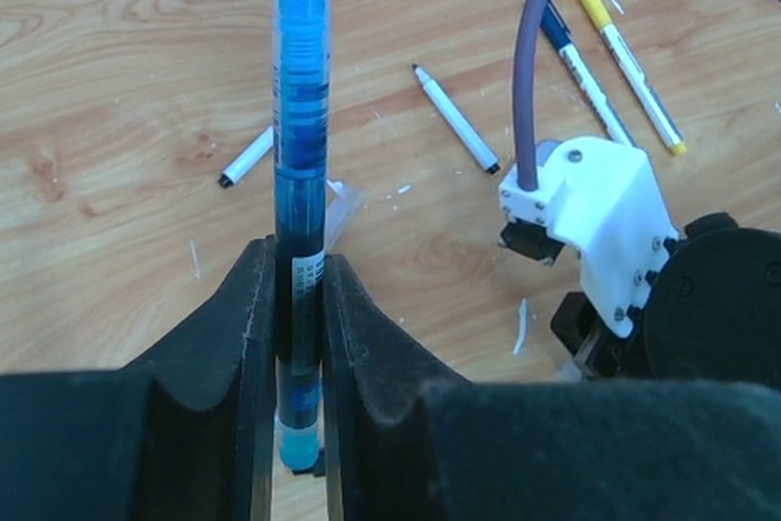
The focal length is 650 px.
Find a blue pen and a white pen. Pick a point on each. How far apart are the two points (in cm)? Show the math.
Blue pen: at (299, 32), depth ~ 10.4 cm
White pen: at (433, 89), depth ~ 41.5 cm
Difference across the image ~ 8.9 cm
Depth difference = 41.5 - 10.4 = 31.1 cm
Total distance = sqrt(difference across the image**2 + depth difference**2) = sqrt(8.9**2 + 31.1**2) = 32.3 cm
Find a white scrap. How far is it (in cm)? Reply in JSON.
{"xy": [521, 336], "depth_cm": 38.4}
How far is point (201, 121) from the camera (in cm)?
39.3
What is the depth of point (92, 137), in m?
0.381
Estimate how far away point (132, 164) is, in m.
0.379
